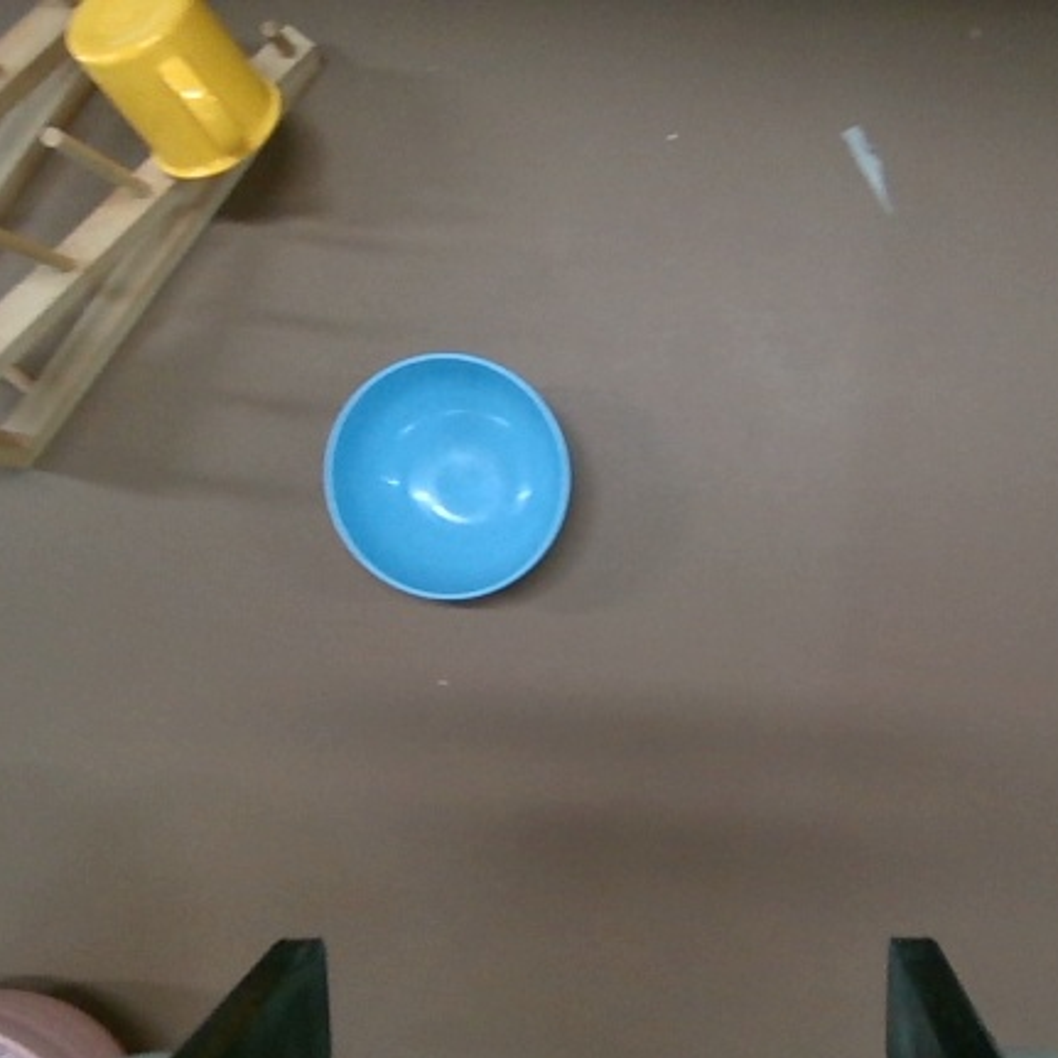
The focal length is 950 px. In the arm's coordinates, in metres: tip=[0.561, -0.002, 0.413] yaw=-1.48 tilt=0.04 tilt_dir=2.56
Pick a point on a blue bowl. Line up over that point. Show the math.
Blue bowl: pixel (447, 455)
Spot straight below the gripper: (671, 620)
Offset right in the image ≈ -0.128 m
Offset up in the image ≈ 0.101 m
Image right, in the arm's axes = (cos(yaw), sin(yaw)) = (cos(-1.48), sin(-1.48)) = (0.091, -0.996)
Image up, in the arm's axes = (-sin(yaw), cos(yaw)) = (0.996, 0.091)
Move = offset right · image right + offset up · image up = -0.128 · (0.091, -0.996) + 0.101 · (0.996, 0.091) = (0.089, 0.137) m
Goal = tip + move = (0.561, -0.002) + (0.089, 0.137) = (0.650, 0.135) m
Length of the move = √(0.089² + 0.137²) = 0.163 m
Lined up before moving (within 0.02 m)? 0.163 ≥ 0.02, so no
